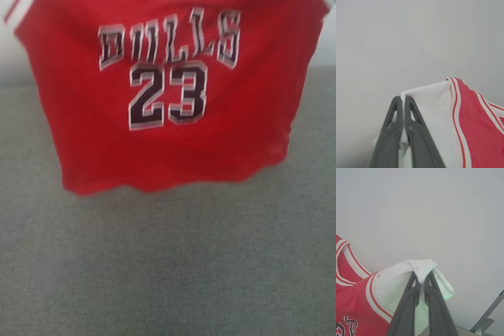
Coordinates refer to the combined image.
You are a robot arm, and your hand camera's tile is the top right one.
Tell me the distance from the camera to pixel [394, 38]. (in centimeters) Leave out the unit.
=> 38.2
Distance of pixel [470, 70] from the lens in centimeters? Leave out the unit.
=> 53.8
Estimate depth: pixel [373, 9]. (in centimeters) Leave out the unit.
=> 33.1
Report the depth value at pixel [370, 71]. (in centimeters) Leave out the unit.
=> 40.1
depth check: pixel [486, 83] vs pixel [371, 60], which is farther
=> pixel [486, 83]
Taking 80 cm as the threshold, is pixel [430, 70] beyond it from the camera? Write 1 for yes and 0 for no.
=> 0
Between pixel [486, 83] and pixel [373, 9], what's the distance in centimeters? Leave out the unit.
=> 46.7
